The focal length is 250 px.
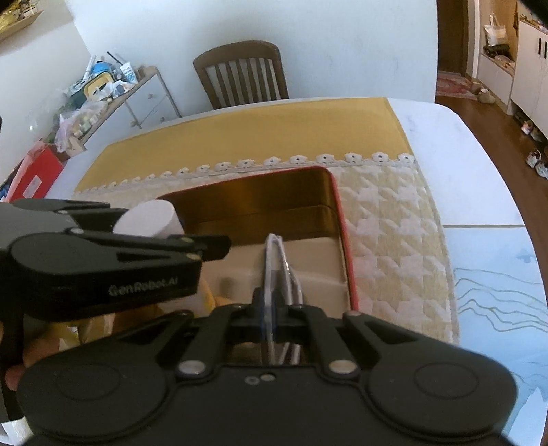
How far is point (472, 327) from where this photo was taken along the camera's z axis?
6.08 inches

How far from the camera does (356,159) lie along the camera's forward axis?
0.293m

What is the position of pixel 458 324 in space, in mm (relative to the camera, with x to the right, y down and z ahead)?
(159, 75, 159)

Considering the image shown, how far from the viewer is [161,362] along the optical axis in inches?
2.38

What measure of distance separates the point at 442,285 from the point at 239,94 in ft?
3.725

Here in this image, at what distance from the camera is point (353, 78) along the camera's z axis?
0.919 metres

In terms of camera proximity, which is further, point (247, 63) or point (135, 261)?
point (247, 63)

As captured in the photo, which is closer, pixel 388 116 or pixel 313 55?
pixel 388 116

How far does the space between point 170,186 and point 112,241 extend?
273 mm

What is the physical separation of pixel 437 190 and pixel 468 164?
83 mm

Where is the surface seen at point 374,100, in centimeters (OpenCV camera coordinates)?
(18.3, -23.0, 36.7)

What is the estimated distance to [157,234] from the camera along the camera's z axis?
13.6cm

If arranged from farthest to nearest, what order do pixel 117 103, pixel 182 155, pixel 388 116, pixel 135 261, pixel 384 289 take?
pixel 117 103 → pixel 182 155 → pixel 388 116 → pixel 384 289 → pixel 135 261

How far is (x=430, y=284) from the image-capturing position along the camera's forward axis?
18.6 cm

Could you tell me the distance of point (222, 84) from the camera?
101.5 cm

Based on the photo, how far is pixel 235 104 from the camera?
3.542 ft

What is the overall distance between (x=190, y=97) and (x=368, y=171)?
3.739ft

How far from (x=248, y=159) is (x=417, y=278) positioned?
0.257 meters

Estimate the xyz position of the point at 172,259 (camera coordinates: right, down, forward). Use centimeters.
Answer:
(-4.1, 1.1, 10.4)

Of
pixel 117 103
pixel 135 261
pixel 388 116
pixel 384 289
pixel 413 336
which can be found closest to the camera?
pixel 413 336

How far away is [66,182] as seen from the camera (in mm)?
541

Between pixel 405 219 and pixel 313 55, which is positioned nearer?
pixel 405 219

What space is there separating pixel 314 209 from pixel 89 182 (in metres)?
0.511
